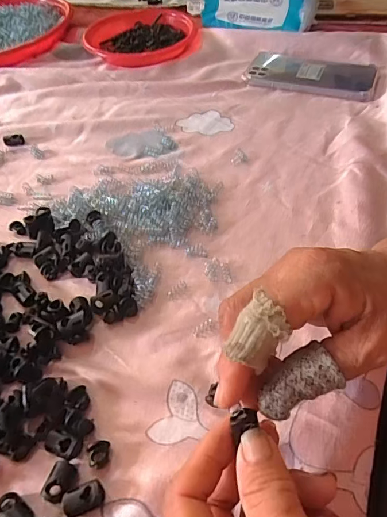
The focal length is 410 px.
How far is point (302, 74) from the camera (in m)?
0.533
